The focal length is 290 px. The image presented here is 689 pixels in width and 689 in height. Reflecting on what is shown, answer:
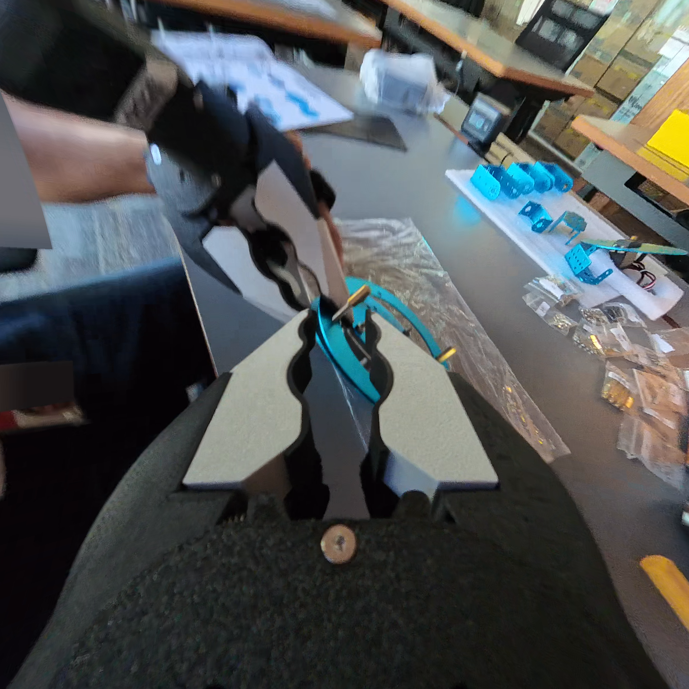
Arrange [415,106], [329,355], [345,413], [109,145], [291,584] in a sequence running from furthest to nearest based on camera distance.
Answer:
1. [415,106]
2. [109,145]
3. [345,413]
4. [329,355]
5. [291,584]

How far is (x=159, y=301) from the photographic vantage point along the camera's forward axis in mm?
428

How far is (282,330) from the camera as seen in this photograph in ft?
0.38

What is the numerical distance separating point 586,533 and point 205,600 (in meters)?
0.07

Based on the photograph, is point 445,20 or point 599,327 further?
point 445,20

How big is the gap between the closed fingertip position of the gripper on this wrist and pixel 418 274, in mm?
209

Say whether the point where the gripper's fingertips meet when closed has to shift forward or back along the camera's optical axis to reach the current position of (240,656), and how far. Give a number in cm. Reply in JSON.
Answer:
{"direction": "back", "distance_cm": 11.4}

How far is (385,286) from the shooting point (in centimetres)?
30.7

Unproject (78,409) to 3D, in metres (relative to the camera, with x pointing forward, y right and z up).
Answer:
(0.325, -0.299, -0.074)

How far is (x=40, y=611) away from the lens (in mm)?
224

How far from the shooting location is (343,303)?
0.587 ft

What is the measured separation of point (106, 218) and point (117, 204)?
0.11 m

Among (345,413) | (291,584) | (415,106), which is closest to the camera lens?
(291,584)

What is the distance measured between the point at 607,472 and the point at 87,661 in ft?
1.11

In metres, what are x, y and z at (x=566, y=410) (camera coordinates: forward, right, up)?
(0.273, 0.210, -0.063)

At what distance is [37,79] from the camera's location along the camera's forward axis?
10.1cm

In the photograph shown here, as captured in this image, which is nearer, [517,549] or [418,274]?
[517,549]

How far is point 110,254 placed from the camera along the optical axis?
3.697 ft

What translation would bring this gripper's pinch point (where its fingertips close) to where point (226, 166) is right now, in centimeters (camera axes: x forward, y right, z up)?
(1.5, -6.7, 8.8)

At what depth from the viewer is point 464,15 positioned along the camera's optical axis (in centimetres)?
198.5

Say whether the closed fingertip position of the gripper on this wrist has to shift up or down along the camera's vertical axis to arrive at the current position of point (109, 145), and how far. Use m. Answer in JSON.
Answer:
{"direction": "up", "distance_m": 0.156}

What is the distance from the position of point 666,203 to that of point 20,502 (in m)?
1.74

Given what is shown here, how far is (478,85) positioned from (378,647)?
2.00m

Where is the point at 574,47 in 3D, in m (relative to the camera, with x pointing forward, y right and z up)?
(1.684, 1.341, 1.727)

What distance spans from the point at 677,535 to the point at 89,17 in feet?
1.50

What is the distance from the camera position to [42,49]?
9.6 cm

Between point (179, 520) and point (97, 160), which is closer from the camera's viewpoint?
point (179, 520)
